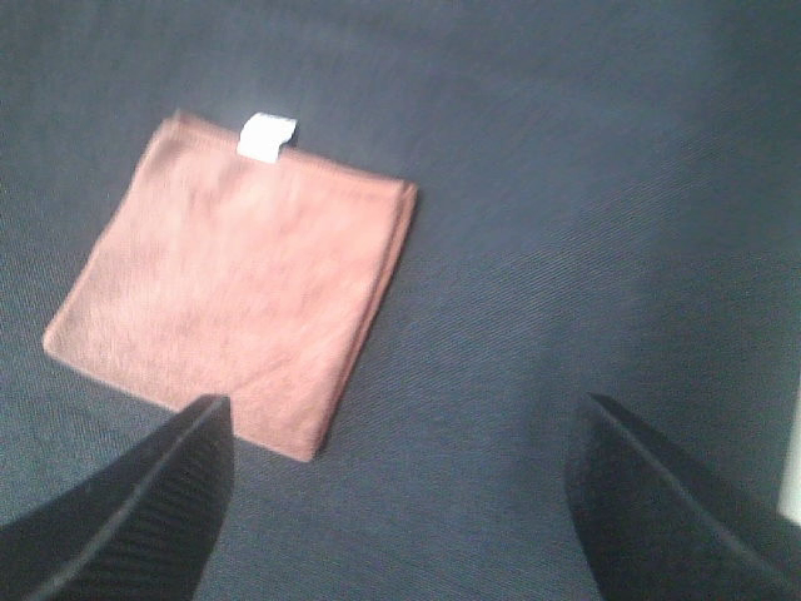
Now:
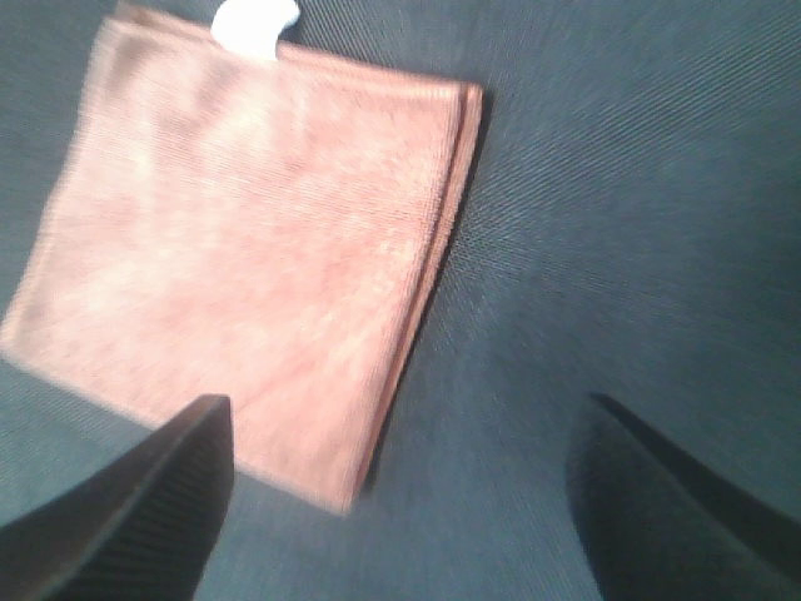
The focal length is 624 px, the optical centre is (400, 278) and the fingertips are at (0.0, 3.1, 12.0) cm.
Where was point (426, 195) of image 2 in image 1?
[375, 252]
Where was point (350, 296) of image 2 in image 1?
[320, 314]
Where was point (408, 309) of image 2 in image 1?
[360, 323]
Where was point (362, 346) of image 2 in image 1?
[326, 346]
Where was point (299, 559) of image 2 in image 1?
[268, 500]
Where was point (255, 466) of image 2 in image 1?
[243, 429]
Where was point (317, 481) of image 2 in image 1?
[289, 437]
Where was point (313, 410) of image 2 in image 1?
[288, 389]
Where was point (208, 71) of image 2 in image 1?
[229, 163]
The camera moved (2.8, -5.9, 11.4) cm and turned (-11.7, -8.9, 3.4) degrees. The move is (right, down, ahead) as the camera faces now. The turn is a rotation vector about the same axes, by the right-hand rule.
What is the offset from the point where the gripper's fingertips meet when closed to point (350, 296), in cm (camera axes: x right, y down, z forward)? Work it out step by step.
Match in image 1: (320, 314)
Lens distortion: small
With the camera's turn undone = (320, 314) rotated by (11.7, 8.9, -3.4) degrees = (416, 188)
Shift in y = 188 - 296 = -108 px
Pixels from centre = 188 - 278 = -90 px
Depth = (focal length * move down - pixels from centre * move ahead) / shift = (624 * (-5.9) - (-90) * 11.4) / (-108) = (-3681.6 - (-1026)) / (-108) = -2655.6 / (-108) = 24.6 cm
Right of the camera = (x - centre x) * depth / focal length = (350 - 400) * 24.6 / 624 = -2.0 cm
Down from the camera = (y - centre y) * depth / focal length = (296 - 278) * 24.6 / 624 = 0.7 cm
Offset = (right, down, depth) - fingertips = (-2.0, 0.7, 24.6) - (0.0, 3.1, 12.0) = (-2.0, -2.4, 12.6) cm
Between the fingers? no
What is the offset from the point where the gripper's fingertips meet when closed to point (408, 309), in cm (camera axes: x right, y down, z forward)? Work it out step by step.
Match in image 1: (360, 323)
Lens distortion: small
With the camera's turn undone = (360, 323) rotated by (11.7, 8.9, -3.4) degrees = (456, 194)
Shift in y = 194 - 309 = -115 px
Pixels from centre = 194 - 278 = -84 px
Depth = (focal length * move down - pixels from centre * move ahead) / shift = (624 * (-5.9) - (-84) * 11.4) / (-115) = (-3681.6 - (-957.6)) / (-115) = -2724 / (-115) = 23.7 cm
Right of the camera = (x - centre x) * depth / focal length = (408 - 400) * 23.7 / 624 = 0.3 cm
Down from the camera = (y - centre y) * depth / focal length = (309 - 278) * 23.7 / 624 = 1.2 cm
Offset = (right, down, depth) - fingertips = (0.3, 1.2, 23.7) - (0.0, 3.1, 12.0) = (0.3, -1.9, 11.7) cm
Between the fingers? no
